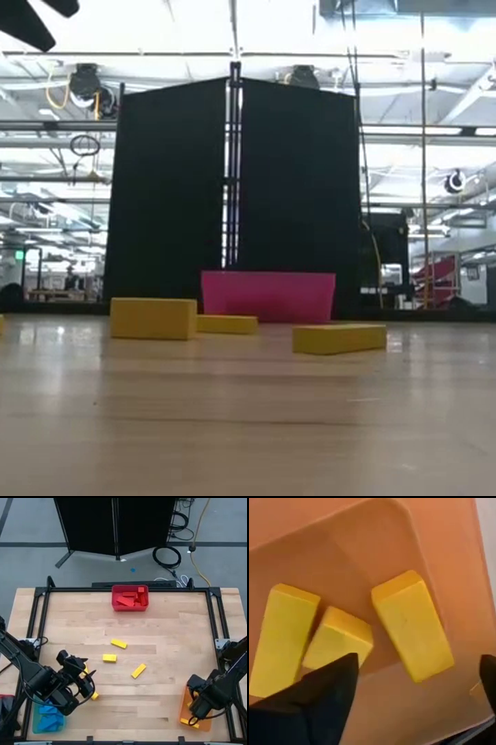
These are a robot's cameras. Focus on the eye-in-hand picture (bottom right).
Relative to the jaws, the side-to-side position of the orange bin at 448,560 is 2.2 cm right.
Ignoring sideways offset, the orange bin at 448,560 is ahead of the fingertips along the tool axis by 6.0 cm.
